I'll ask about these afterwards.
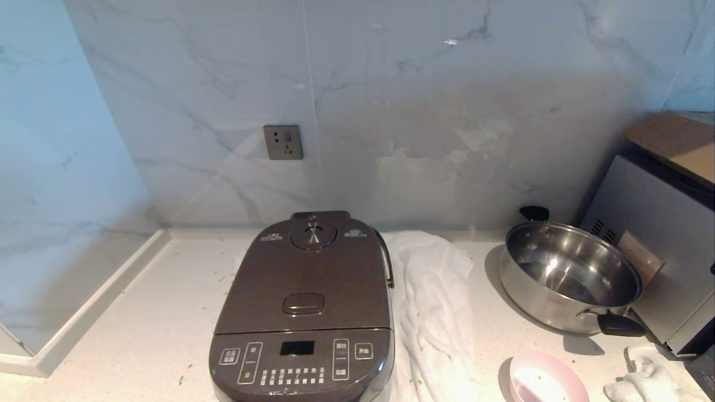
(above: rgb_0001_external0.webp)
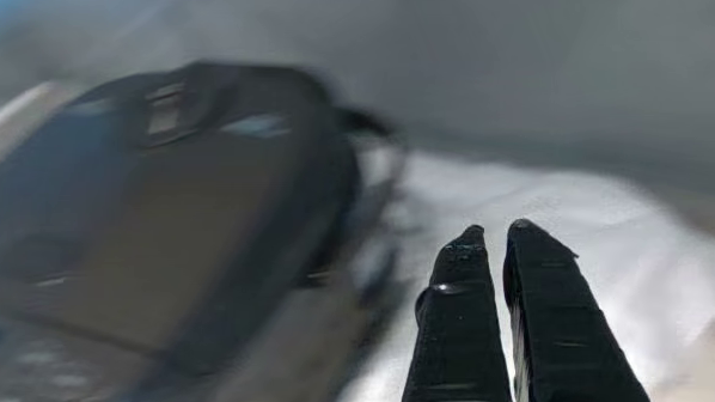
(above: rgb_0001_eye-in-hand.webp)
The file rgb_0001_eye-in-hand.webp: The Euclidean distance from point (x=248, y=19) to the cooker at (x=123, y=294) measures 44.8cm.
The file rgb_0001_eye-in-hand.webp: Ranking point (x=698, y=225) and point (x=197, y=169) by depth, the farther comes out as point (x=698, y=225).
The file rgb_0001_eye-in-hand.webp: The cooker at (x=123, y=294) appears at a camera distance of 44.6cm.
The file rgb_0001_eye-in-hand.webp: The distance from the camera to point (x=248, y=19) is 82.6cm.
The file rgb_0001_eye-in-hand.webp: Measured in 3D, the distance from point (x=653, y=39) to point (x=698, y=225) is 16.0cm.
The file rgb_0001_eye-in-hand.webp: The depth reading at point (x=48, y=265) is 47.3cm.
